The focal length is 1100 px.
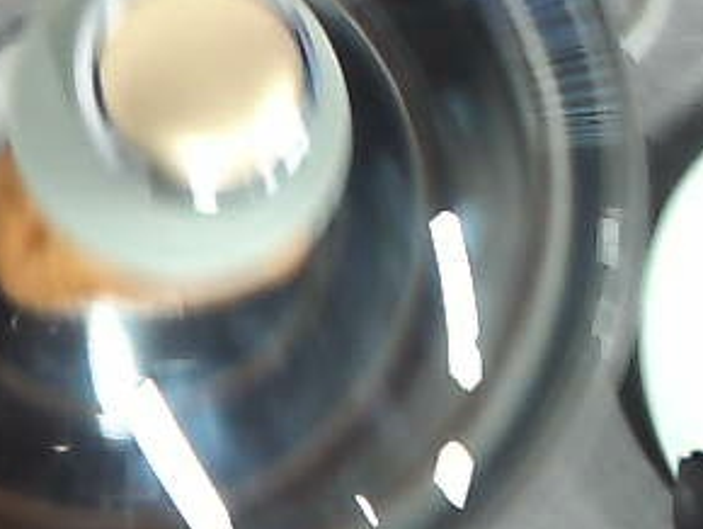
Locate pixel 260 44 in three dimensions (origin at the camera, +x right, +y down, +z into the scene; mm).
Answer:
(-17, -41, 204)

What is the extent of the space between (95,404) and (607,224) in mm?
168

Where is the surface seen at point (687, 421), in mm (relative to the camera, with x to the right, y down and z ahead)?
(129, 60, 436)

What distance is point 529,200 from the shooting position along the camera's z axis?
30.5 centimetres

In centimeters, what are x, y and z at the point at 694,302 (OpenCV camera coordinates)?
(13.4, 1.4, 44.4)

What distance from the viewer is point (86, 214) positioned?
0.218m

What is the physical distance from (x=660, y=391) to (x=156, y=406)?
0.642ft

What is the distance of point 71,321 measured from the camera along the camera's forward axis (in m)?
0.355

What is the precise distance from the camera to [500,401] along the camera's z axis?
0.286 meters

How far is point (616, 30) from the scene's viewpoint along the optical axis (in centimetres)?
31.3

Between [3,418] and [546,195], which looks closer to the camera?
[546,195]

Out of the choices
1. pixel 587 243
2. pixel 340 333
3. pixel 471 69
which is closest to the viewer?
pixel 587 243

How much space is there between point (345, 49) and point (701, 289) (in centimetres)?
17.9

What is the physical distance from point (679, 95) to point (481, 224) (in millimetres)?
167

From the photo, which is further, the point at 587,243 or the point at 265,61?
the point at 587,243

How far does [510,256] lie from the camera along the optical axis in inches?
12.14

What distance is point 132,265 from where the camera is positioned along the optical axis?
0.732ft

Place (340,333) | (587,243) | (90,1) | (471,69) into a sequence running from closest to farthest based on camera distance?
(90,1) → (587,243) → (471,69) → (340,333)

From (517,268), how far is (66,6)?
146 millimetres

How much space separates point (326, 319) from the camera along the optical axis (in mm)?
369

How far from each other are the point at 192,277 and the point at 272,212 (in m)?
0.021

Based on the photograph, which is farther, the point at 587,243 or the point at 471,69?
the point at 471,69

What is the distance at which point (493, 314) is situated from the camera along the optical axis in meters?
0.305
